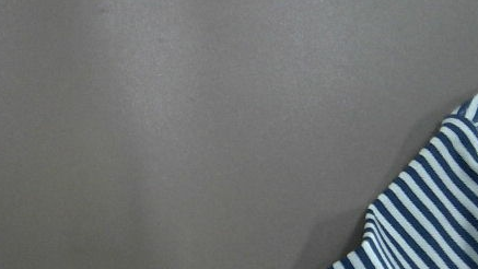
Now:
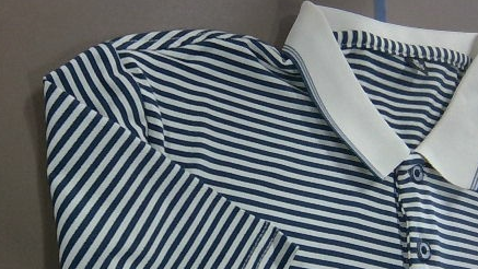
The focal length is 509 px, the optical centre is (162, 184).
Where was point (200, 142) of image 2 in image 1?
out of view
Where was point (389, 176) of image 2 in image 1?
out of view
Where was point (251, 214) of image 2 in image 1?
out of view
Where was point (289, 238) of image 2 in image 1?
out of view
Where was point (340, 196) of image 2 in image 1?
out of view
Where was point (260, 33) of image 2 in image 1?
out of view
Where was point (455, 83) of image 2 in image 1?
out of view
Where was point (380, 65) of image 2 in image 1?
out of view
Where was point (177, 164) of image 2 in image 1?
out of view
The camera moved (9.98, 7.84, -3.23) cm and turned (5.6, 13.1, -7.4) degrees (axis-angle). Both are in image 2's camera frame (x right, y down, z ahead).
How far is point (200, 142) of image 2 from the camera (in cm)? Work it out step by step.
In image 1: out of view, so can't triangulate
Estimated depth ≈ 27.6 cm
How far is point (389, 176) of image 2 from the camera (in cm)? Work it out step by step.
In image 1: out of view, so can't triangulate
Estimated depth ≈ 32.1 cm
